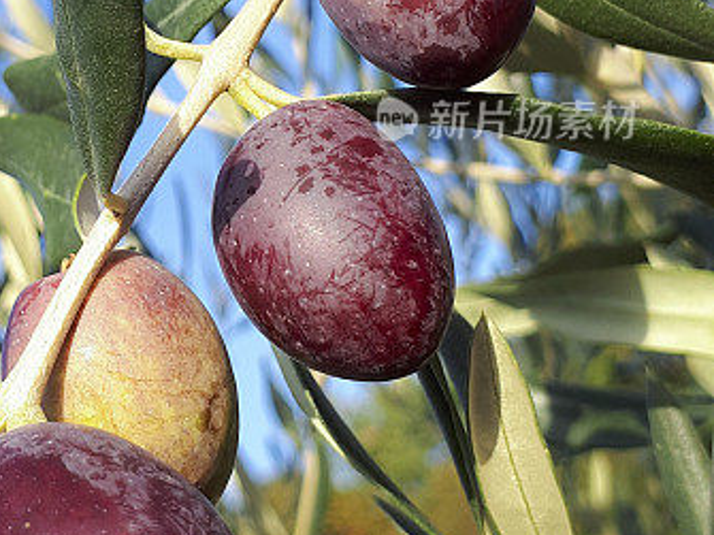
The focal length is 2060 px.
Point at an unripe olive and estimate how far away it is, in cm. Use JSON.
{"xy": [141, 367], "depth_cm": 15.6}
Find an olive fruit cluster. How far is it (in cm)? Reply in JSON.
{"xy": [288, 241], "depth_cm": 15.2}
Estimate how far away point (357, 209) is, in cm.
15.1
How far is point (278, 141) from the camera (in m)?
0.155
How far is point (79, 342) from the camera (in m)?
0.157
